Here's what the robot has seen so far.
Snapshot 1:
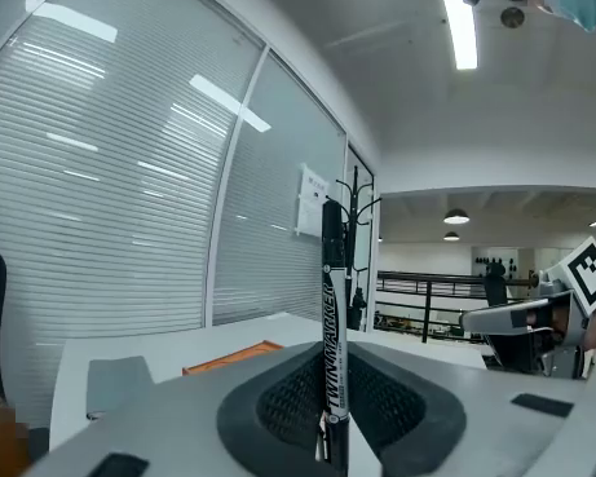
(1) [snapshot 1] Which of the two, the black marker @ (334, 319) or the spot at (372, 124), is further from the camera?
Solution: The spot at (372, 124)
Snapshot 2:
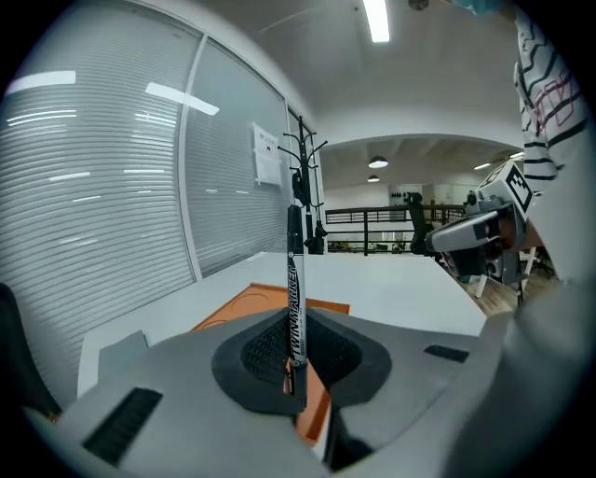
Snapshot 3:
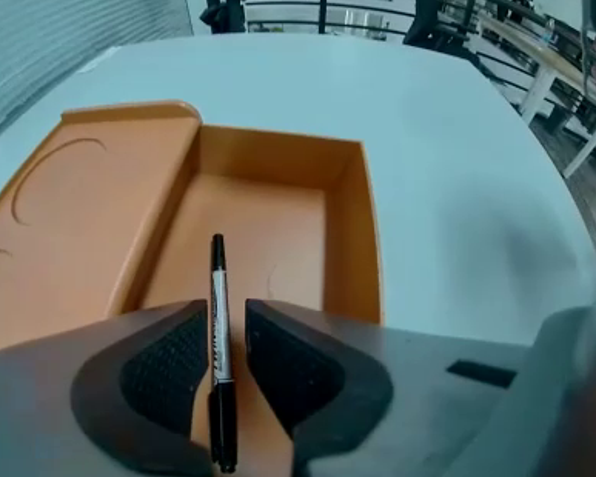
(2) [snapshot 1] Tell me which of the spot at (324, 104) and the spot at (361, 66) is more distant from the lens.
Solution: The spot at (361, 66)
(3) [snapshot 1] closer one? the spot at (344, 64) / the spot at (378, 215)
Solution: The spot at (344, 64)
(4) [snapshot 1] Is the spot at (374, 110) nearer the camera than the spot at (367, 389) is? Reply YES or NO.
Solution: NO
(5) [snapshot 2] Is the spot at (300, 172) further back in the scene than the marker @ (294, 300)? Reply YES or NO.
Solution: YES
